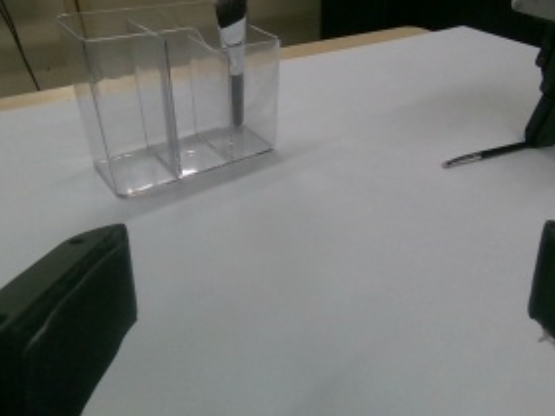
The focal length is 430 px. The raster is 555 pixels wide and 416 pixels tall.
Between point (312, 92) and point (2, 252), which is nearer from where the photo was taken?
point (2, 252)

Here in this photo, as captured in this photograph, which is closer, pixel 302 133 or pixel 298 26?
pixel 302 133

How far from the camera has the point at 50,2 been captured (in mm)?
1267

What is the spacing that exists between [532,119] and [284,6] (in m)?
1.64

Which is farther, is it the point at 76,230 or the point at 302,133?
the point at 302,133

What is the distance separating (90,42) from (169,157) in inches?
3.35

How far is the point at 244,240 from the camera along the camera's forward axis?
25.6 centimetres

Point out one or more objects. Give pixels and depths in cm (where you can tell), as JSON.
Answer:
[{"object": "clear divided organiser", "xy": [167, 102]}, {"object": "thin black stick-like brush", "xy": [482, 155], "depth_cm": 34.2}, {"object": "makeup brush", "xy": [232, 34], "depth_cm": 26.4}]

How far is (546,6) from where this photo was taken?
29.4 cm

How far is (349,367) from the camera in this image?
0.619ft

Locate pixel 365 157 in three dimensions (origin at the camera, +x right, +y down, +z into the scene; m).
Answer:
(0.070, -0.040, 0.339)

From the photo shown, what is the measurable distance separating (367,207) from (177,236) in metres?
0.12

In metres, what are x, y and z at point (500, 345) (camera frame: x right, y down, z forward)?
(0.106, 0.065, 0.199)

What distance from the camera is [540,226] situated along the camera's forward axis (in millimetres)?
274

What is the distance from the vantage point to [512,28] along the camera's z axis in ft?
3.67

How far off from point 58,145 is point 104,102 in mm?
118

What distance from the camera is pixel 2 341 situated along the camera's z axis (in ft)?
0.19

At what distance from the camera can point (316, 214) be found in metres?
0.28
